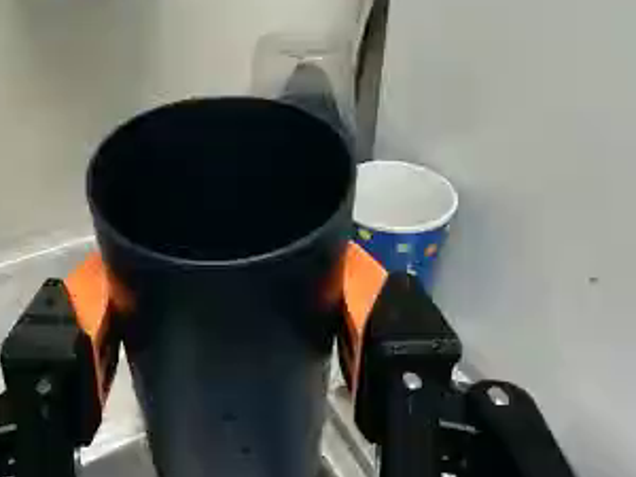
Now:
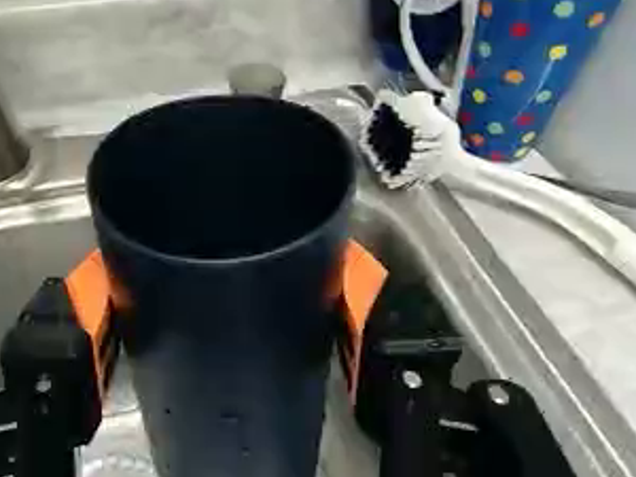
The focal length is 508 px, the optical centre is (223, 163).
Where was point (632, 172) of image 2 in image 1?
[496, 361]
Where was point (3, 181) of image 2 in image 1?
out of view
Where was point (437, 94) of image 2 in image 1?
hidden
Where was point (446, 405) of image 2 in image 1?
on the gripper
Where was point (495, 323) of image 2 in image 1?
out of view
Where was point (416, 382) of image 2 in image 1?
on the gripper
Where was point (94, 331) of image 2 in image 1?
on the gripper
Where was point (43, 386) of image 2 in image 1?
on the gripper
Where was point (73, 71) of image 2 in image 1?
out of view
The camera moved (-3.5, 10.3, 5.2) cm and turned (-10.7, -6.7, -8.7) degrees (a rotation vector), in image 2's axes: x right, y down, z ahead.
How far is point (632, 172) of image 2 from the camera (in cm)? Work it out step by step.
In image 1: (496, 361)
Lens distortion: small
Corrected for the turn = (496, 361) rotated by (10.7, 6.7, 8.7) degrees = (530, 310)
Parallax in y = 310 - 172 = 138 px
Pixels from centre = 310 - 163 = 147 px
Depth = (focal length * move down - pixels from centre * move ahead) / parallax = (508 * 10.3 - 147 * 5.2) / 138 = (5232.4 - 764.4) / 138 = 4468 / 138 = 32.4 cm
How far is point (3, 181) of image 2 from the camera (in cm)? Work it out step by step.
In image 1: out of view, so can't triangulate
Estimated depth ~ 34.6 cm
